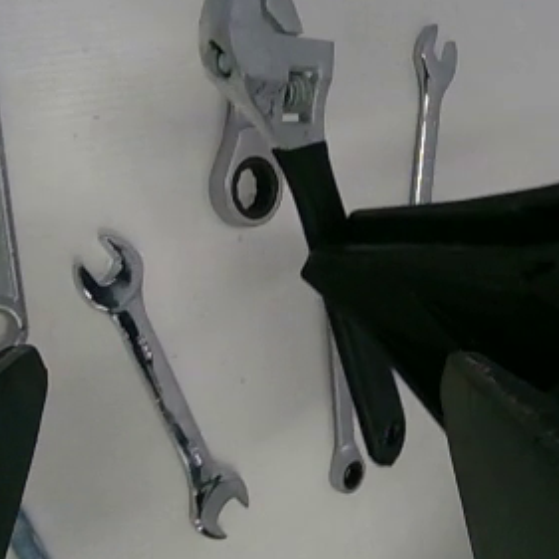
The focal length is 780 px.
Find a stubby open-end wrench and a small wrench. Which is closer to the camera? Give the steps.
Stubby open-end wrench: pixel (114, 293), depth ≈ 31.6 cm
Small wrench: pixel (436, 70), depth ≈ 44.3 cm
Comparison: 31.6 < 44.3
Closer to the camera: stubby open-end wrench
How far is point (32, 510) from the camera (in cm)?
30.2
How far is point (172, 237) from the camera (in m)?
0.334
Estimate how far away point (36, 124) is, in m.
0.287
